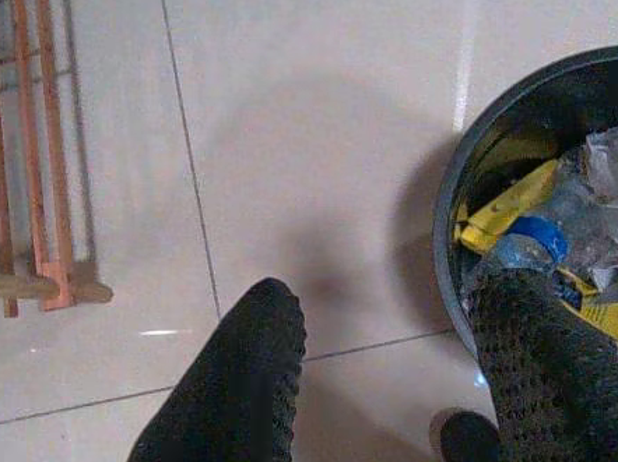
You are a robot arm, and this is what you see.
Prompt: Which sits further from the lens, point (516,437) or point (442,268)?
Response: Point (442,268).

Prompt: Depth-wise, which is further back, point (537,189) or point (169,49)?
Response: Point (169,49).

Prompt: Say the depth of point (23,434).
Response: Approximately 68.5 centimeters.

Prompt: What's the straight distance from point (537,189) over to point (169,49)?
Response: Approximately 46.7 centimeters.

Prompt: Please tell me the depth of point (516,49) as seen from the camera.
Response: Approximately 62.2 centimeters.

